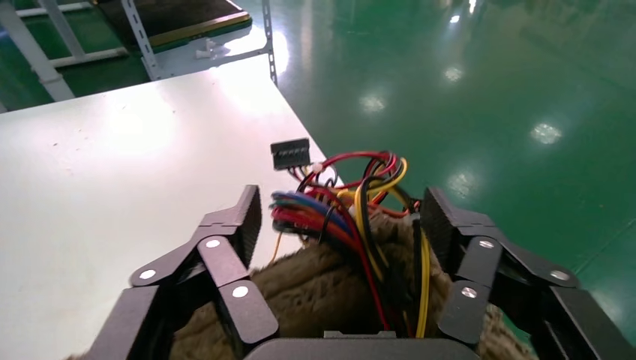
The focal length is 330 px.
- Determine whether pixel (283, 91) or pixel (12, 208) is closer to the camera.
- It looks like pixel (12, 208) is nearer.
- Is pixel (37, 276) located more distant from the camera compared to pixel (66, 157)? Yes or no?
- No
- Which is nearest the camera out of pixel (319, 130) and pixel (278, 49)?
- The closer one is pixel (319, 130).
- I'm checking: pixel (28, 345) further than 90 cm from the camera? Yes or no?
- No
- Estimate how far pixel (28, 345) lies from pixel (319, 130) in the physical scene.
- That's roughly 144 cm.
- How far is pixel (283, 91) to pixel (278, 49)?
- The distance is about 52 cm.
